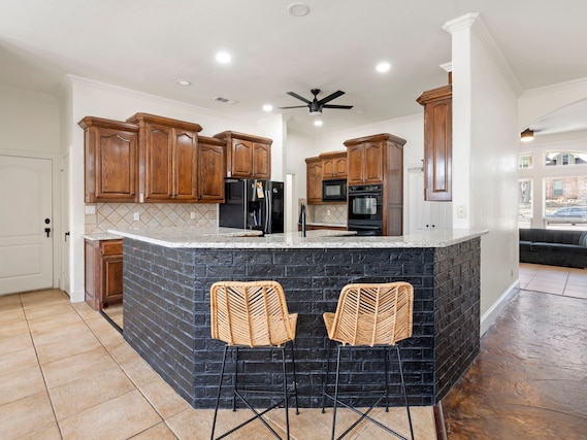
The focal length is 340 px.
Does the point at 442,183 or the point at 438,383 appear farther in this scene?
the point at 442,183

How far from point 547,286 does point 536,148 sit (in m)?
4.06

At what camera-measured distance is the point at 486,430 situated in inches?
74.2

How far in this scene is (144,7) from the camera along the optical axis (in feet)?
9.30

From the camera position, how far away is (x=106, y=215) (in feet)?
15.0

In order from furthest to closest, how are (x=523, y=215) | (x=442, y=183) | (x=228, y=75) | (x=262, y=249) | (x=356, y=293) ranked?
(x=523, y=215), (x=228, y=75), (x=442, y=183), (x=262, y=249), (x=356, y=293)

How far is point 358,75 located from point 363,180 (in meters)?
2.12

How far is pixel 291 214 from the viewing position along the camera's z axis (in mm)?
7220

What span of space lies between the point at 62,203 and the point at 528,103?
22.4ft

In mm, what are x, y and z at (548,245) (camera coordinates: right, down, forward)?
(5264, 531, 6868)

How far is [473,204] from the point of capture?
3011mm

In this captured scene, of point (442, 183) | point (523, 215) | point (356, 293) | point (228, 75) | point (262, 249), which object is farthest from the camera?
point (523, 215)

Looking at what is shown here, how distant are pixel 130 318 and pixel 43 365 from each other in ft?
2.19

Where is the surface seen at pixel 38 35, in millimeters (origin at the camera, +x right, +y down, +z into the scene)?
(-2453, -1780, 3273)

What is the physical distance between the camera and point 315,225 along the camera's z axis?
23.8ft

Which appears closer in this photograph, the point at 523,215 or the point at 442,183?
the point at 442,183

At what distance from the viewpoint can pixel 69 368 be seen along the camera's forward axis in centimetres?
261

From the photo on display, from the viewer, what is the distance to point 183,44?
344 cm

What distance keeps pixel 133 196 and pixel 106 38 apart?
1.90 m

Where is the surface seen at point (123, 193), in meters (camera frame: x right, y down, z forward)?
(-2.21, -0.35, 4.41)

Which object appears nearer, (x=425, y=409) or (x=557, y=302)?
(x=425, y=409)

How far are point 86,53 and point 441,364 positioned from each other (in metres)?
4.44

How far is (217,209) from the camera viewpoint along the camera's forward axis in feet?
18.9
